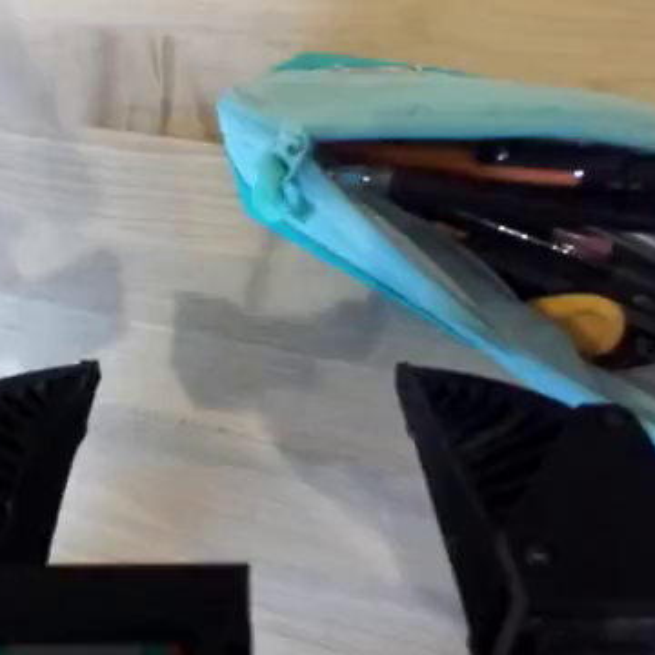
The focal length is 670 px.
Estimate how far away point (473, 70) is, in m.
0.283
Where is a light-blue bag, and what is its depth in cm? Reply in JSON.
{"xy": [450, 273], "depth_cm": 21.5}
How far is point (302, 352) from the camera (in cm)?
31.9
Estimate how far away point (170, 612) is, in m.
0.108
